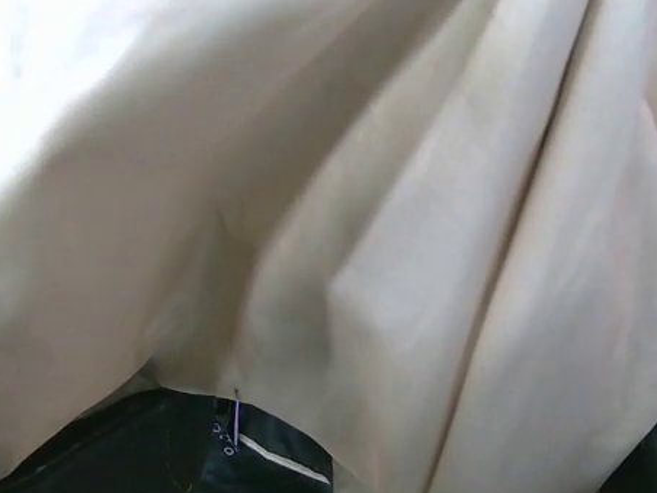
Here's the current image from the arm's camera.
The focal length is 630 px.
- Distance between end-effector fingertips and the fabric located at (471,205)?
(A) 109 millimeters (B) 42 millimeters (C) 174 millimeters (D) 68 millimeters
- D
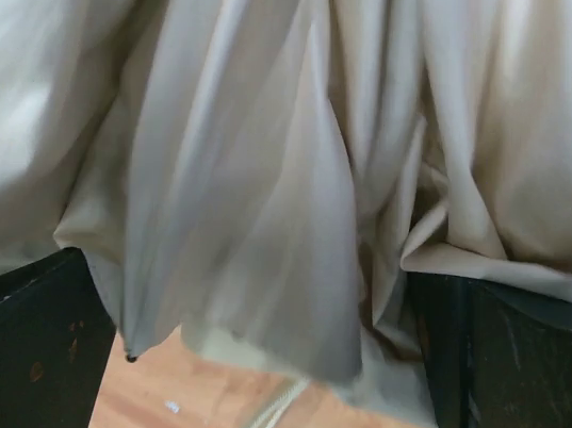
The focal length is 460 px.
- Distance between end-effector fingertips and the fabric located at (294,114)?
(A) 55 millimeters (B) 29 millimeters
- A
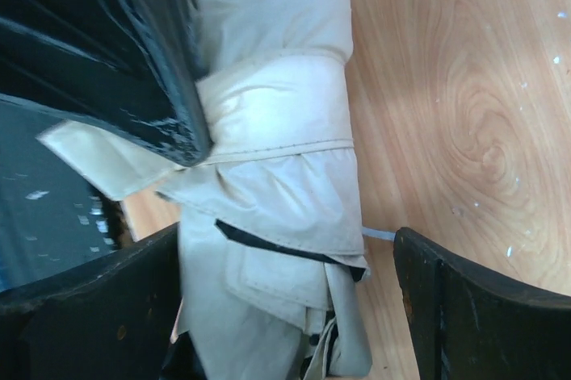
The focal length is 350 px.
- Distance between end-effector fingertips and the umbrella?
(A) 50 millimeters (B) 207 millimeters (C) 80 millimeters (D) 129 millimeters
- A
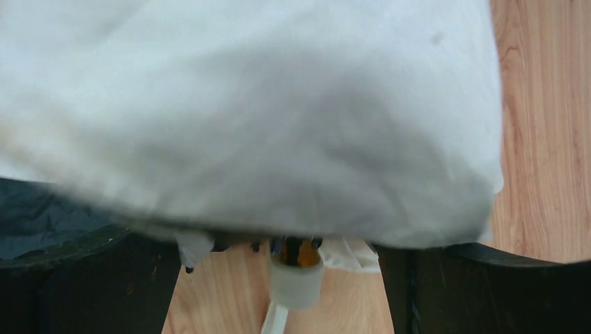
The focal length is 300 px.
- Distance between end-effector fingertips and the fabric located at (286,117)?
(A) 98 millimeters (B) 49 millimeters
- B
